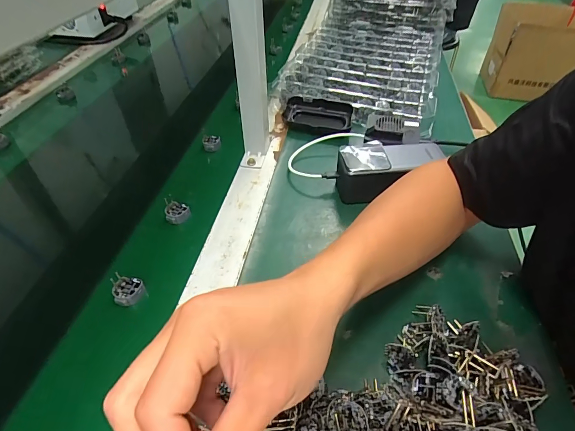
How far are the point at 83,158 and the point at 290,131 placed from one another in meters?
0.743

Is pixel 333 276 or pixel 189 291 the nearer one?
pixel 333 276

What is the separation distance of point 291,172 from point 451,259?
22.8 centimetres

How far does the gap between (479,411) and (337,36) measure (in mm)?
768

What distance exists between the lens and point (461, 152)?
0.340m

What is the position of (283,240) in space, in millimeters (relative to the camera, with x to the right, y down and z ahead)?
(-3, 28, 404)

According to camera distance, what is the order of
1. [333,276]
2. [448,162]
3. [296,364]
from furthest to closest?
[448,162], [333,276], [296,364]

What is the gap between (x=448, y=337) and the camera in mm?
313

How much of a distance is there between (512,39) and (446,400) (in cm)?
223.6

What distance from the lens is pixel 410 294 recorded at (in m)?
0.350

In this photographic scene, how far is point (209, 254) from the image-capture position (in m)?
0.391

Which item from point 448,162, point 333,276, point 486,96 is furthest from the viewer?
point 486,96

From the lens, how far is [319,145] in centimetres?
52.1

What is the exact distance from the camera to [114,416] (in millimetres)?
161

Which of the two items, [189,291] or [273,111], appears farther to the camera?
[273,111]

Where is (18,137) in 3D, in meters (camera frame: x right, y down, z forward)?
(-0.531, -0.154, 0.740)

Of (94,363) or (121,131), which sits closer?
(94,363)

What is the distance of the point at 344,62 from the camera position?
0.698 metres

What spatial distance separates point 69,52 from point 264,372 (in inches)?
33.37

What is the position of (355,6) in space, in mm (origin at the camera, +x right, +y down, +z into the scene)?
(161, -493, 836)

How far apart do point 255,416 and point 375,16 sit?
2.966 ft

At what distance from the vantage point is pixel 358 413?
0.234 m

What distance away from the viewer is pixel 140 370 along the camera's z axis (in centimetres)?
17.0
